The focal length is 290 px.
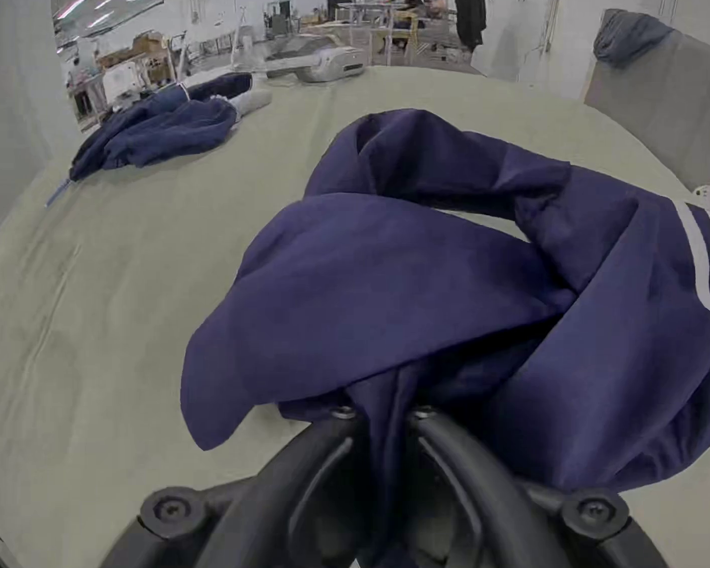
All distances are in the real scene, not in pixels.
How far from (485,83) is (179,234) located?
0.786m

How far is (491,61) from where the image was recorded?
239.6 cm

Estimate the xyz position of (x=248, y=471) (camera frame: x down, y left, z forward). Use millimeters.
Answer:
(95, 57, 122)

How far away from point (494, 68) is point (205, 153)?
3489 millimetres

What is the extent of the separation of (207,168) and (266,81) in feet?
1.588

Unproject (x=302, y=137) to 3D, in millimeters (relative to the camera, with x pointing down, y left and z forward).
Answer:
(-186, 70, 333)

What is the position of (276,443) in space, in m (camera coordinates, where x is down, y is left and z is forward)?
(0.082, 0.042, 0.131)

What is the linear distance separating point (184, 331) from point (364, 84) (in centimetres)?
57.6

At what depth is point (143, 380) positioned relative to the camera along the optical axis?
5.88 inches

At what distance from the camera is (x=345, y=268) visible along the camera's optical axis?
110 mm

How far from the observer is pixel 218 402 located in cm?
10.9

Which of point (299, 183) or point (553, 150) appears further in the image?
point (553, 150)

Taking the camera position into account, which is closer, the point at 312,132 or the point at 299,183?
the point at 299,183

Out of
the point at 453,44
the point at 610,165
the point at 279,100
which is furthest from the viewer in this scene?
the point at 453,44

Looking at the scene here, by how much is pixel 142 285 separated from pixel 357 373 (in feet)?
0.673

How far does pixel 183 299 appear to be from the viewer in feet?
0.613

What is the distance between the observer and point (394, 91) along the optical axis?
0.471 metres

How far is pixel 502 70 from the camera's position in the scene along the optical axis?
86.19 inches

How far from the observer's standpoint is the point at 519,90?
1.868 ft

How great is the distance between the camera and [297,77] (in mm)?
564

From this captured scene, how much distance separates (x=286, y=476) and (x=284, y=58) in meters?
0.776

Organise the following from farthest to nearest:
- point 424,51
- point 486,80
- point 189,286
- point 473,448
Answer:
point 424,51, point 486,80, point 189,286, point 473,448
